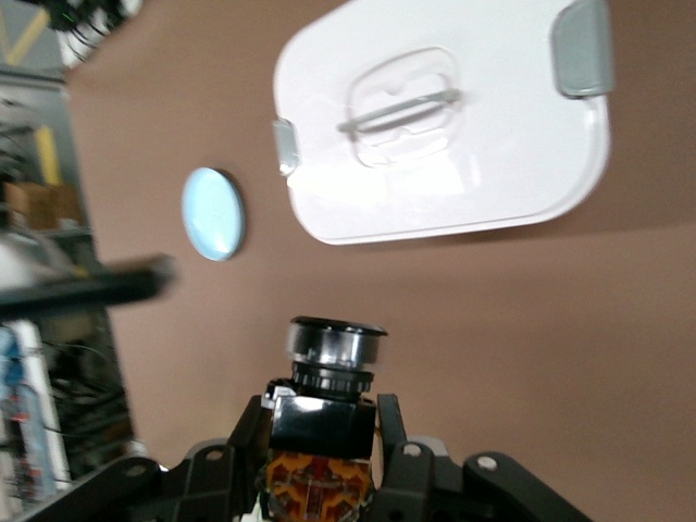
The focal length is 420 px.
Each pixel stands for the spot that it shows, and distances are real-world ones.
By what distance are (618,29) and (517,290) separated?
0.944 feet

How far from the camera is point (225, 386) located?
956 millimetres

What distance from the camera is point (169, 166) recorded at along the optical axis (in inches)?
37.33

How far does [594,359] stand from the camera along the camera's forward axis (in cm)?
47.1

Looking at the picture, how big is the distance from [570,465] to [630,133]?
1.272ft

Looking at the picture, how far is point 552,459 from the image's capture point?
0.52 meters

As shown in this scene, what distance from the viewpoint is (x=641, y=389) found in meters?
0.45

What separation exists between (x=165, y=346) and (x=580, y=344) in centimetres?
98.6

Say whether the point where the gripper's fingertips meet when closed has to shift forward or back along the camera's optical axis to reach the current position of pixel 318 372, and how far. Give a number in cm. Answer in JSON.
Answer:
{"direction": "back", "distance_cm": 3.2}

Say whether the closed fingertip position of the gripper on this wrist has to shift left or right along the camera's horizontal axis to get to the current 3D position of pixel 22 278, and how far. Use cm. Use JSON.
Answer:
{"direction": "left", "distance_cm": 17.2}

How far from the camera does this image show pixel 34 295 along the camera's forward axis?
0.21m

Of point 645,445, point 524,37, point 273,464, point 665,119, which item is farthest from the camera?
point 645,445

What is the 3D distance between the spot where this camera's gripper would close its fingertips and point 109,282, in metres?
0.15

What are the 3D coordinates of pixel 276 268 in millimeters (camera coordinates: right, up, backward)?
(-136, -10, -779)

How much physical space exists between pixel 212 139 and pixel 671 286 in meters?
0.77

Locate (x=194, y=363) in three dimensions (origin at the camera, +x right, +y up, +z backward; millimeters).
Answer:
(-384, -248, -1031)

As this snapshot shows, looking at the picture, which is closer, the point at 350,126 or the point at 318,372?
the point at 318,372

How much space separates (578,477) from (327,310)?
1.371 feet

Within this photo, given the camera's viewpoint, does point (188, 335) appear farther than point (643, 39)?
Yes

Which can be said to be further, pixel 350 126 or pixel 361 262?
pixel 361 262

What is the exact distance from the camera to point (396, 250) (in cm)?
60.9

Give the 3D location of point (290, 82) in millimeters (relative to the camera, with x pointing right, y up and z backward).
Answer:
(-67, 203, -472)

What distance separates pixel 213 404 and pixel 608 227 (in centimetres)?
90.5

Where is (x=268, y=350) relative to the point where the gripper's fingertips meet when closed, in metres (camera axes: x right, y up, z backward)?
(-0.153, -0.115, -0.674)

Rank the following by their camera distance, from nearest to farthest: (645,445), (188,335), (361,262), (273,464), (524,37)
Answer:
(273,464) → (524,37) → (645,445) → (361,262) → (188,335)

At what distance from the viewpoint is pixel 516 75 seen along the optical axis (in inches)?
12.93

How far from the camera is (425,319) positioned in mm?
598
